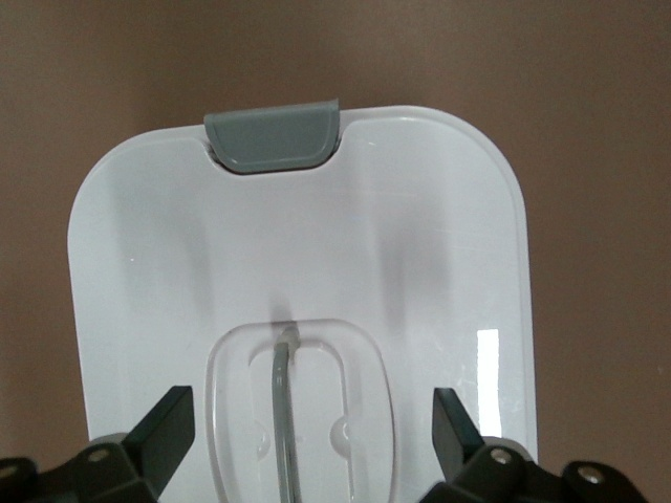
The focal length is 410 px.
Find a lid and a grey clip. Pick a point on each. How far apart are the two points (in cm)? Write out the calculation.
Lid: pixel (383, 252), depth ~ 19.6 cm
Grey clip: pixel (283, 138), depth ~ 19.3 cm
Gap across the image ~ 7.2 cm
Depth gap = 19.6 - 19.3 = 0.3 cm
Distance = sqrt(gap across the image**2 + depth gap**2) = sqrt(7.2**2 + 0.3**2) = 7.2 cm
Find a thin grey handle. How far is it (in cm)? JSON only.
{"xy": [287, 343], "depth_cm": 20.2}
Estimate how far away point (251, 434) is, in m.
0.212
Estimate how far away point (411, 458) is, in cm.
20.5
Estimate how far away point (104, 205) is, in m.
0.205
